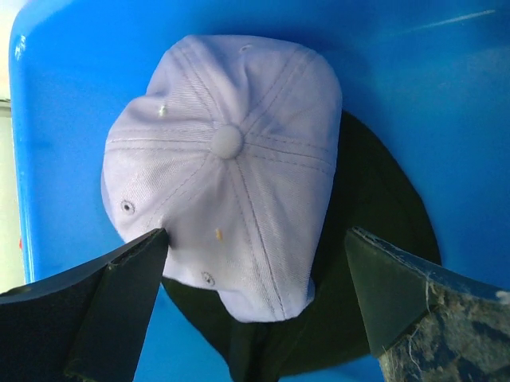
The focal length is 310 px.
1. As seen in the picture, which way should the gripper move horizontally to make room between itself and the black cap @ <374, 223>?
Left.
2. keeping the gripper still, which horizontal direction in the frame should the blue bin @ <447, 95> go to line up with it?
Left.
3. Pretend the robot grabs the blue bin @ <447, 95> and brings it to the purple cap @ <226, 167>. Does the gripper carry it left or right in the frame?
Left.
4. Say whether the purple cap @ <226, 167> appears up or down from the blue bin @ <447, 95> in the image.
Down.
